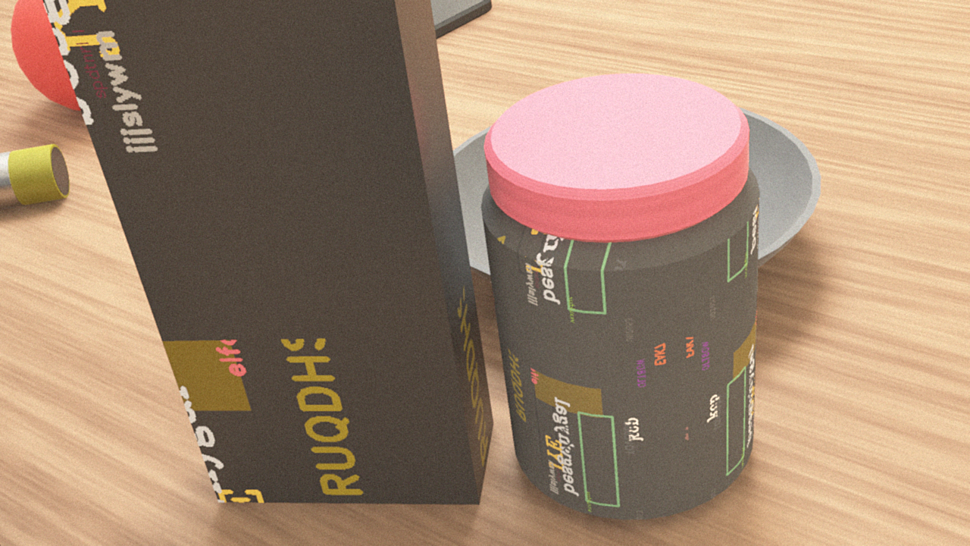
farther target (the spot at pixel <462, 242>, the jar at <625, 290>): spot at pixel <462, 242>
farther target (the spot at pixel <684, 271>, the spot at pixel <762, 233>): spot at pixel <762, 233>
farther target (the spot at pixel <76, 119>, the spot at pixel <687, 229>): spot at pixel <76, 119>
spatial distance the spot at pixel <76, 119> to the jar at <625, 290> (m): 0.435
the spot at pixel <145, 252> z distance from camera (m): 0.297
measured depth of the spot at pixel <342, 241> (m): 0.287
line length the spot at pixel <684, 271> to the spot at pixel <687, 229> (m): 0.010
